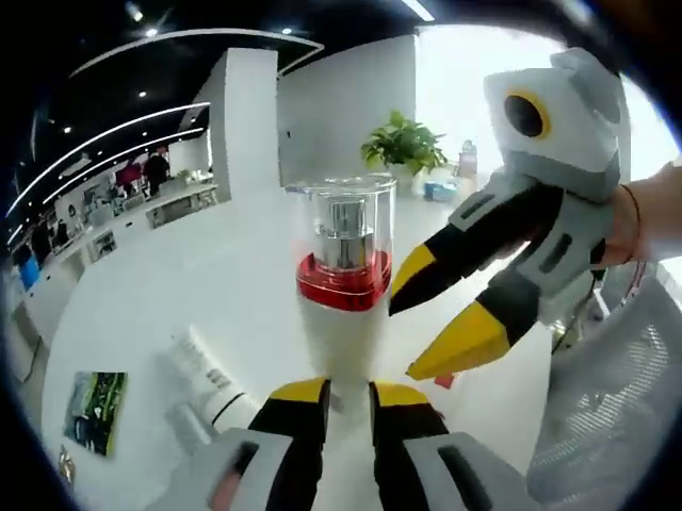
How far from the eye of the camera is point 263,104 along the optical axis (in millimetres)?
1936

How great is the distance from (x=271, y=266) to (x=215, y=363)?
21.1 centimetres

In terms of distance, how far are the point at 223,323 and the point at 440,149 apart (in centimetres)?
100.4

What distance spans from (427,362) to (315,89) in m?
3.368

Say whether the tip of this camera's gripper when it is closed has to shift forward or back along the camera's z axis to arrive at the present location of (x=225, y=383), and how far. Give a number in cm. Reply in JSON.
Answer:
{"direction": "forward", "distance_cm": 2.2}

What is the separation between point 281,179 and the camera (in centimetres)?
331.5

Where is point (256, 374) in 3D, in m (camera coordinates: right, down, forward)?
(-0.089, 0.091, 0.186)

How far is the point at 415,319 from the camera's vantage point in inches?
9.90

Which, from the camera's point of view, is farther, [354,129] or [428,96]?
[354,129]

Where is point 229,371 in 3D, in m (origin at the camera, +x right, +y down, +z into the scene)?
(-0.119, 0.092, 0.185)

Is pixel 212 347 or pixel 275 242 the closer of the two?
pixel 212 347

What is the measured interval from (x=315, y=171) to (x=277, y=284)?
2965 millimetres

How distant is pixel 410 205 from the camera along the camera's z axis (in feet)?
2.311

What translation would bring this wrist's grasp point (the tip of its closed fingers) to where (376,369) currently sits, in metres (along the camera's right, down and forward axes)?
(0.026, 0.034, 0.070)

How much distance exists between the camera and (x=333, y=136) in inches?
96.08

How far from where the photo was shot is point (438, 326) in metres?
0.240

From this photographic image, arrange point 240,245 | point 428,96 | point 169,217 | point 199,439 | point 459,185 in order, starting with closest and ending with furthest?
point 199,439 → point 240,245 → point 459,185 → point 428,96 → point 169,217

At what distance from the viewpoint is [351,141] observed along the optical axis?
2.334 m

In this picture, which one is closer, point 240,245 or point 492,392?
point 492,392

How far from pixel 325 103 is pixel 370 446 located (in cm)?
319.7

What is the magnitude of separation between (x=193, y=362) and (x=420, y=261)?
0.697 ft

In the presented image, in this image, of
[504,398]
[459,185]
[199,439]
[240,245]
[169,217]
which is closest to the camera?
[199,439]

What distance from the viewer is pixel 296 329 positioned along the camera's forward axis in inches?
9.39

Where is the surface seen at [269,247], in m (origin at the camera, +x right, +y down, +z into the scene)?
(-0.162, -0.060, 0.425)

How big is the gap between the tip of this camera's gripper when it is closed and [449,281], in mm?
78

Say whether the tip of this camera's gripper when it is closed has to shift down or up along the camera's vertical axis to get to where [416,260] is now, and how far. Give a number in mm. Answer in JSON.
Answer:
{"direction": "up", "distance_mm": 61}

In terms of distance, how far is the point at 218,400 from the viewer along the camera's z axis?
0.426 ft
